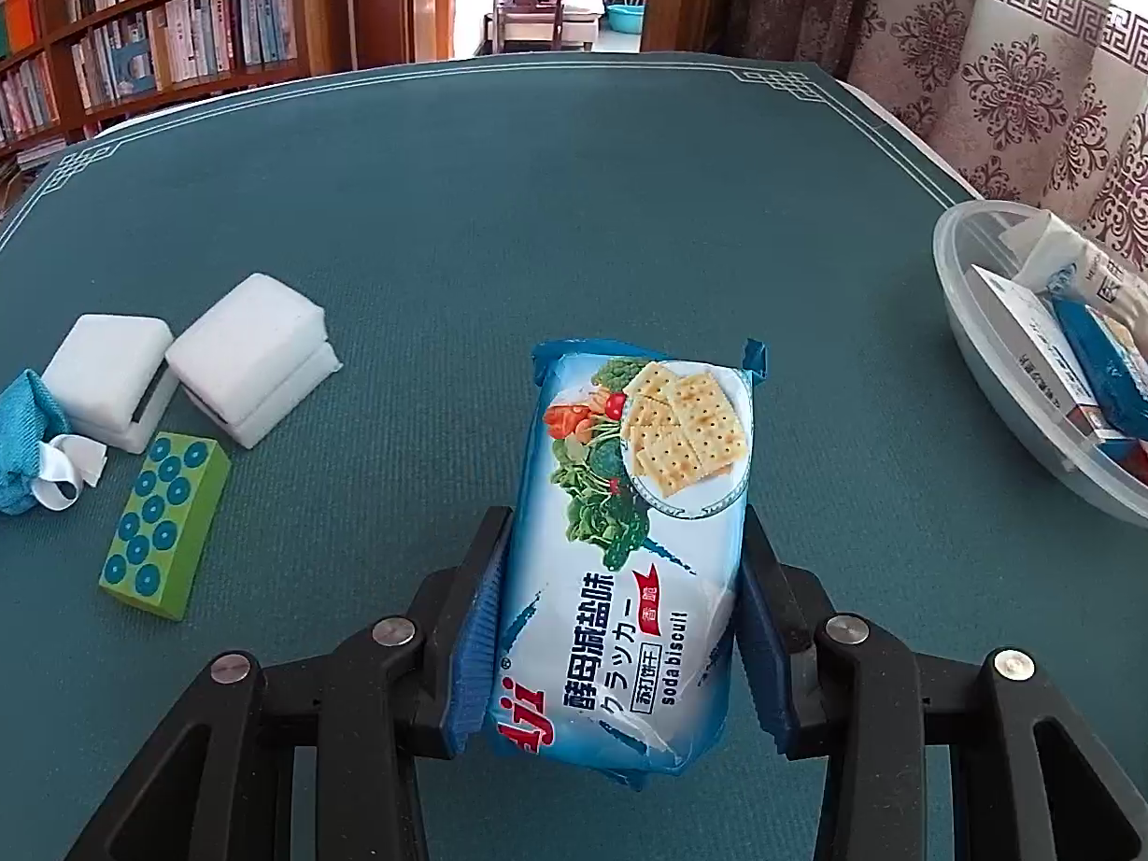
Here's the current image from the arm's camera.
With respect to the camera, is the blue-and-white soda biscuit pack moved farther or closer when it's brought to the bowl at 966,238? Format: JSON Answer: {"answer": "farther"}
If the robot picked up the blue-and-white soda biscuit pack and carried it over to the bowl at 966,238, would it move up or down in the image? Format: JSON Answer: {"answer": "up"}
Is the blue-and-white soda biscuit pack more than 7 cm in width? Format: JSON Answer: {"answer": false}
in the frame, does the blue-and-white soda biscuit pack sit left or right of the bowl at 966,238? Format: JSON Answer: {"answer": "left"}
